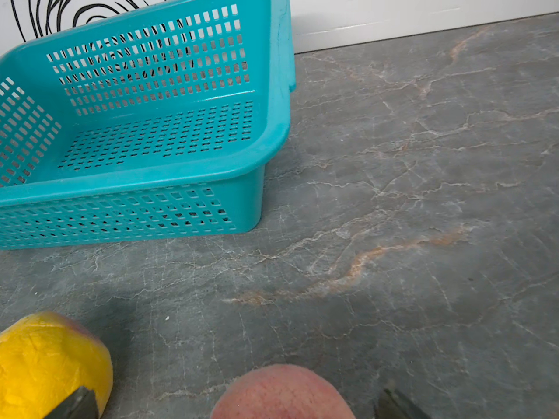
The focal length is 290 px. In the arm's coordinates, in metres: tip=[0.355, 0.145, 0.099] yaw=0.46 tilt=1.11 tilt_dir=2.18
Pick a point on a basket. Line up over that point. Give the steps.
Basket: pixel (119, 137)
Spot straight below the gripper: (272, 385)
Error right in the picture ≈ -0.198 m
Error up in the picture ≈ 0.271 m
Picture right, in the arm's axes = (cos(yaw), sin(yaw)) = (cos(0.46), sin(0.46)) = (0.896, 0.444)
Picture up, in the arm's axes = (-sin(yaw), cos(yaw)) = (-0.444, 0.896)
Move = error right * picture right + error up * picture up = -0.198 * (0.896, 0.444) + 0.271 * (-0.444, 0.896) = (-0.298, 0.155) m
New position = tip + move = (0.355, 0.145) + (-0.298, 0.155) = (0.057, 0.300) m
Length of the move = sqrt((-0.298)^2 + 0.155^2) = 0.336 m
Lined up to begin with (within 0.02 m)? 0.336 >= 0.02, so no
